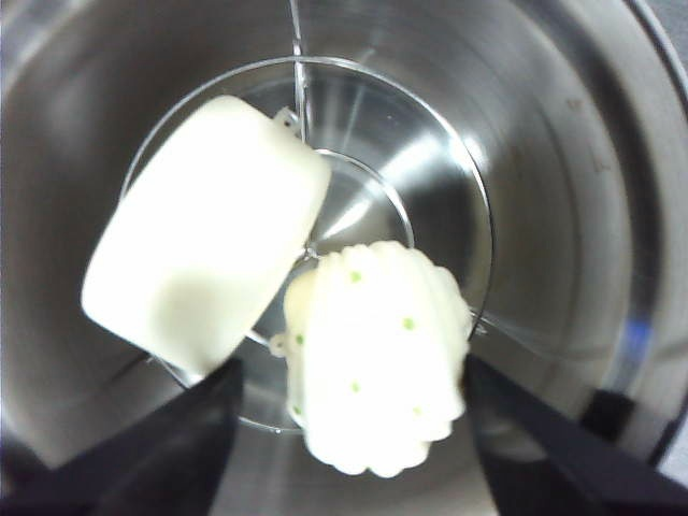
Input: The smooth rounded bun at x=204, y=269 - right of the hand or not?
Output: Nope
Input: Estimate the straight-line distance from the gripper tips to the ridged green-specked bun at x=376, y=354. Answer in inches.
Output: 0.6 inches
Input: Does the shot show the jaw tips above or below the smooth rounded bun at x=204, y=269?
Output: Below
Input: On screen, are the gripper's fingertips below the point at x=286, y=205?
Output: Yep
